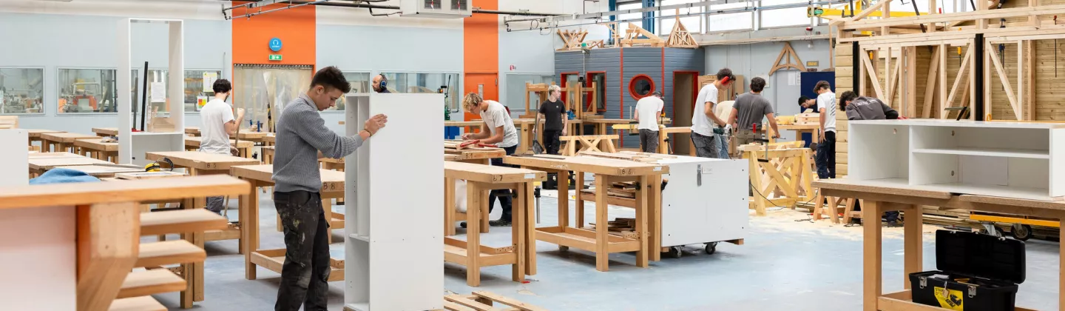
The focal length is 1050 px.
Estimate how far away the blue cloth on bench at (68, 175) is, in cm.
416.8
